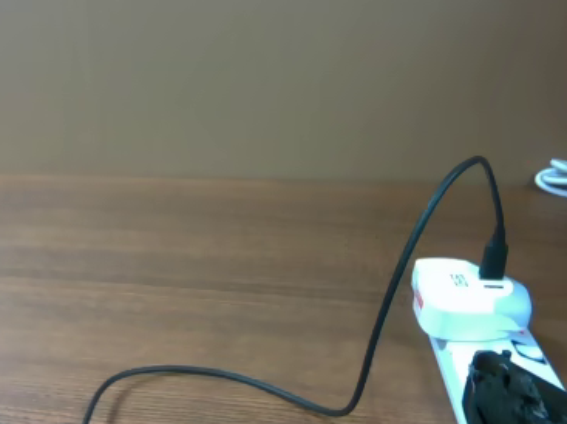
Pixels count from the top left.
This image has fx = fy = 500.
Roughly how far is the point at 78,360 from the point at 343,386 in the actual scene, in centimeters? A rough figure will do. Roughly 19 centimeters
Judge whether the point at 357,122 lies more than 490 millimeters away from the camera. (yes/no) Yes
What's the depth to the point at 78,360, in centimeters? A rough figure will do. Roughly 35 centimeters
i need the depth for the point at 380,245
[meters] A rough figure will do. Roughly 0.51 meters
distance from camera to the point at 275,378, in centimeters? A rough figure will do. Roughly 35 centimeters
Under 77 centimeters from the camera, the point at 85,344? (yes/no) Yes
